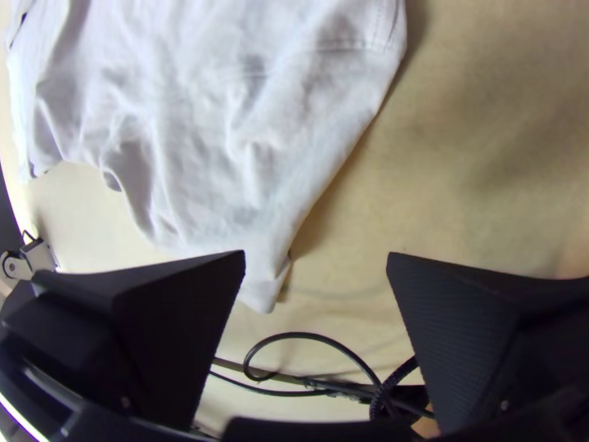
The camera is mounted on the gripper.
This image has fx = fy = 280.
**Question:** Tell me how far into the scene the spot at pixel column 194, row 44 sits, measured from the camera. I need it in millimetres. Number only.
**Answer:** 135

**Question:** Tell me the distance between the camera and the spot at pixel column 243, row 228. I need it in millimetres. Number only.
**Answer:** 178

**Question:** Report the point-to-point distance between the spot at pixel column 212, row 67 and the spot at pixel column 110, row 21. I need it in millimetres. Number only.
**Answer:** 122

**Question:** From where this photo was taken, how far away is the spot at pixel column 345, row 107? I need it in millimetres. Number only.
**Answer:** 128

**Question:** camera to the spot at pixel column 407, row 388 longer than camera to the spot at pixel column 212, row 67?
**Answer:** Yes.

**Question:** Work out how far the spot at pixel column 249, row 329 is from the camera's viewpoint. I need it in millimetres. Number only.
**Answer:** 229

